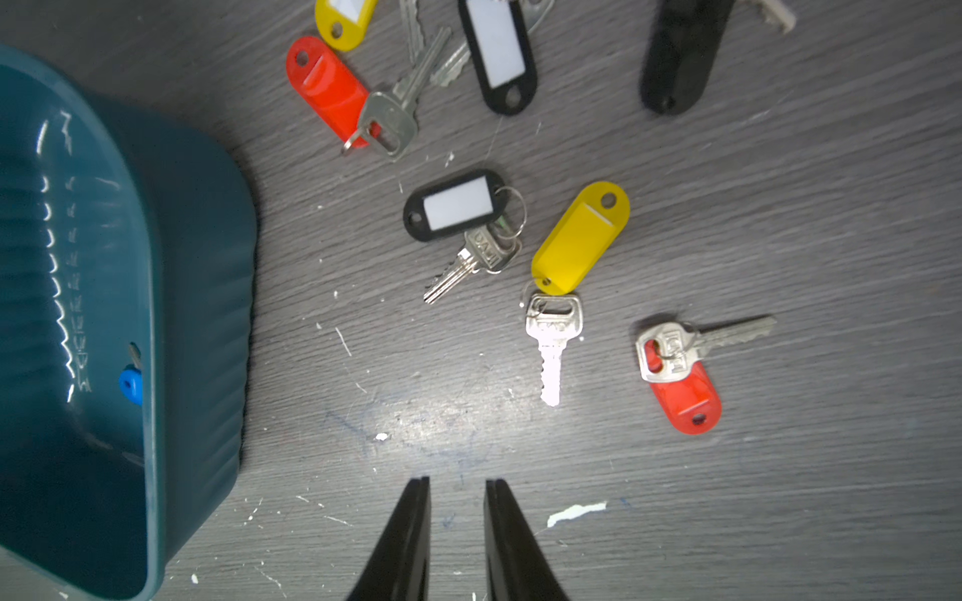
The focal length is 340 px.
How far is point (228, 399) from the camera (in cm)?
18.7
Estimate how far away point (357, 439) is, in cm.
20.2
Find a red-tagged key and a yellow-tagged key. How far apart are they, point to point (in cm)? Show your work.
Red-tagged key: at (325, 82), depth ≈ 14.8 cm
Yellow-tagged key: at (592, 222), depth ≈ 14.0 cm
Offset in the image plane ≈ 12.8 cm
Depth offset = 14.8 − 14.0 = 0.8 cm
Total distance = √(offset in the image plane² + depth offset²) = √(12.8² + 0.8²) = 12.8 cm
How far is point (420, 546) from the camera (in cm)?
7.8
